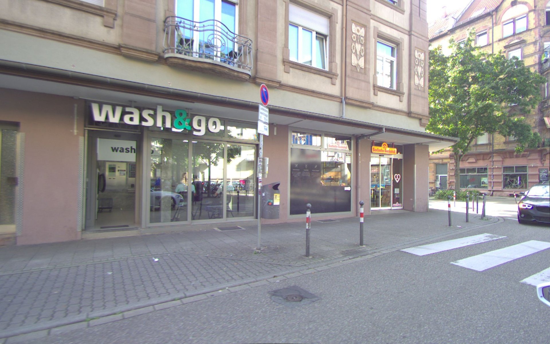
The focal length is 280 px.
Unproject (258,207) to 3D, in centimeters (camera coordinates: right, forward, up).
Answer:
(-37, 562, -64)

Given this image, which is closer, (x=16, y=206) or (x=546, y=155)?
(x=16, y=206)

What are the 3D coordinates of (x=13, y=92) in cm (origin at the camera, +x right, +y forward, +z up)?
(-520, 555, 155)

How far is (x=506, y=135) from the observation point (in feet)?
92.7

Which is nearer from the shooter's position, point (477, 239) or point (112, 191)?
point (477, 239)

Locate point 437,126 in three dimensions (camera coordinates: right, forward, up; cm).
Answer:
(1291, 2272, 365)

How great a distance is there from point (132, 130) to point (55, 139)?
1478 mm

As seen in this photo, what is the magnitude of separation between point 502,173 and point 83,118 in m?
37.7

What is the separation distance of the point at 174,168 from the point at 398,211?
1026 cm

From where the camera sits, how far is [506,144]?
92.5 feet

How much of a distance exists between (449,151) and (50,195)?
121 feet

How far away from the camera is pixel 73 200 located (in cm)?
605

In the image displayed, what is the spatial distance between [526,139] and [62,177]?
31.0 m

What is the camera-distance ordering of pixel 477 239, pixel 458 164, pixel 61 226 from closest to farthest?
pixel 61 226 < pixel 477 239 < pixel 458 164

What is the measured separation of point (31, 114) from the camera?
5732 mm

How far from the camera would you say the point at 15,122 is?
588 cm

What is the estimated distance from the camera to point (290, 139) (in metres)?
10.7

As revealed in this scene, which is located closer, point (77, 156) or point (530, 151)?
point (77, 156)

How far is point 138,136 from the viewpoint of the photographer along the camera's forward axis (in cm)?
741

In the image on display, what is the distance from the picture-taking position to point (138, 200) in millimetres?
7211

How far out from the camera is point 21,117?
564 centimetres

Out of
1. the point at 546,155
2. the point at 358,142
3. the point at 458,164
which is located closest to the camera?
the point at 358,142

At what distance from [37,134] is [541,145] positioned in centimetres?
3494
